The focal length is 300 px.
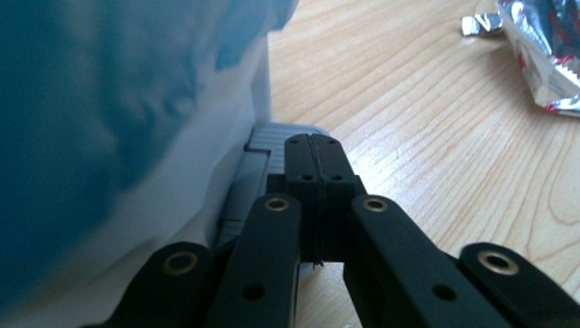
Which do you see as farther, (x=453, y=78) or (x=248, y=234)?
(x=453, y=78)

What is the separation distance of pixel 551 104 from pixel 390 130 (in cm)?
9.0

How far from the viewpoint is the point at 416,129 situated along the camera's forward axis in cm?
17.6

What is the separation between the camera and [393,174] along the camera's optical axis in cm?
15.8

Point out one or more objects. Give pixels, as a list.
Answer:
- grey ledge (274, 137)

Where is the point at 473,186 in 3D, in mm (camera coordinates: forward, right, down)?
(152, 94, 11)

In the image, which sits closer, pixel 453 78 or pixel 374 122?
pixel 374 122

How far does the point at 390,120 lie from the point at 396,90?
2.9 cm

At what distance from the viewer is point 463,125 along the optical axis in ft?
0.579

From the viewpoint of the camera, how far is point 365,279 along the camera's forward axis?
0.069 m

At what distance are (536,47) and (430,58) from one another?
63 mm

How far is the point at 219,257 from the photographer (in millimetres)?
64

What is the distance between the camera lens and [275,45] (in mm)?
231

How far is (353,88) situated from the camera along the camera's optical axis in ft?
0.654

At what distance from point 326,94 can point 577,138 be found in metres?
0.146

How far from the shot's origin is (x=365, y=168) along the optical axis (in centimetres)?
16.0

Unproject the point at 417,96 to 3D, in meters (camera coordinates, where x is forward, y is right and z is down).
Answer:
(0.193, 0.083, -0.044)

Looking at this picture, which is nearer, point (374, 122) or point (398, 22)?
point (374, 122)
